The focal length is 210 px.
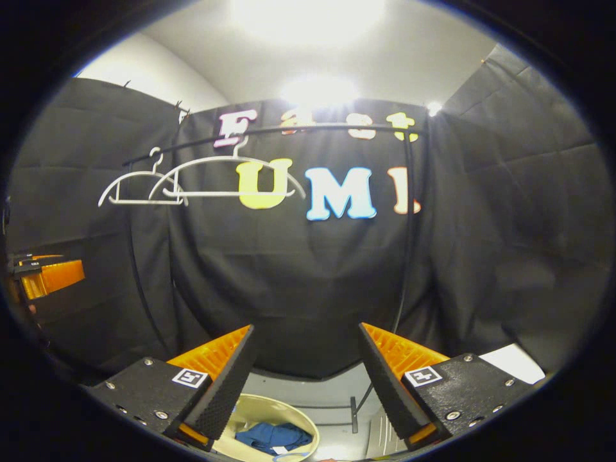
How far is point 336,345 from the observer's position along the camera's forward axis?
3.438ft

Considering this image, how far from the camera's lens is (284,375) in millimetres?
1038

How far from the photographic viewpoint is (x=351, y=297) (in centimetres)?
104.8

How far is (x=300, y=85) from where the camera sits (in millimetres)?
2259

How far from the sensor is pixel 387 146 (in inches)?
44.52

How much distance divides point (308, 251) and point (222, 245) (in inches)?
19.11

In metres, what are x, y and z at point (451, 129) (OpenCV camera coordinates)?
(0.853, -0.696, 0.856)

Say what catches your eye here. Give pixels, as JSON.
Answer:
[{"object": "laundry hamper", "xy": [294, 417]}]

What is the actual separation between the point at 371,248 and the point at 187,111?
76.46 inches

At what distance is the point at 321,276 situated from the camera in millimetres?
1045

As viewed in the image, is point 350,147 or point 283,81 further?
point 283,81

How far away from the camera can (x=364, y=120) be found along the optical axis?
116.0cm

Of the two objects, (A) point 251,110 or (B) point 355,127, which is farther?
(A) point 251,110

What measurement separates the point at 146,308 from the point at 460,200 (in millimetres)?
1517

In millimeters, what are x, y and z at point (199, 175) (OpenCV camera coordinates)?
(-709, -417, 1173)

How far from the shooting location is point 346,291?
3.431 ft

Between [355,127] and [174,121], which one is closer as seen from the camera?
[355,127]

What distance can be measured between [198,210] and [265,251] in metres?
0.513
